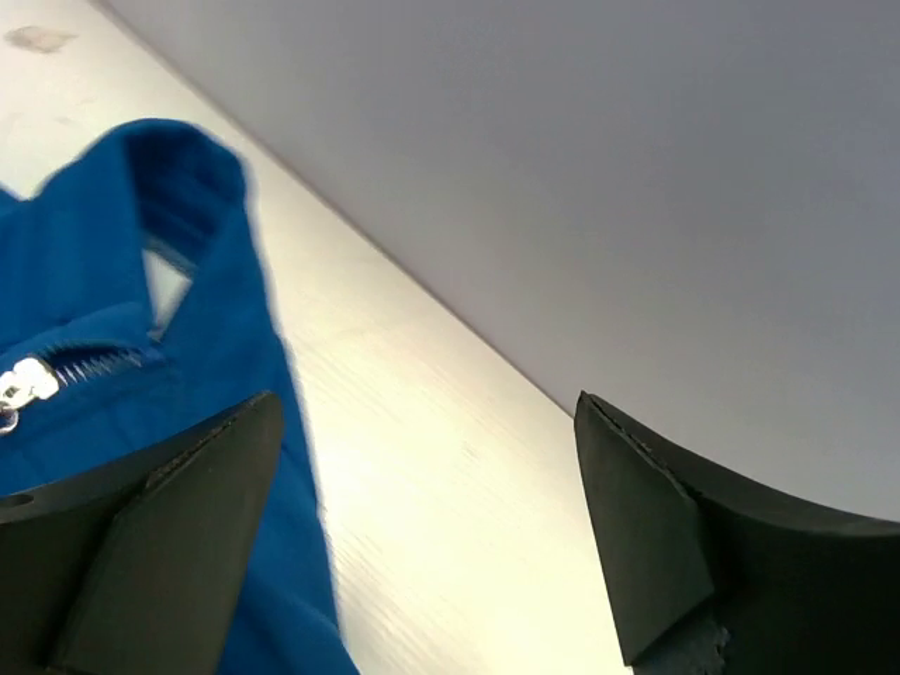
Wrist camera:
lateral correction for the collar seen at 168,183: Left
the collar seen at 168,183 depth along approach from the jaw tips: 17.9cm
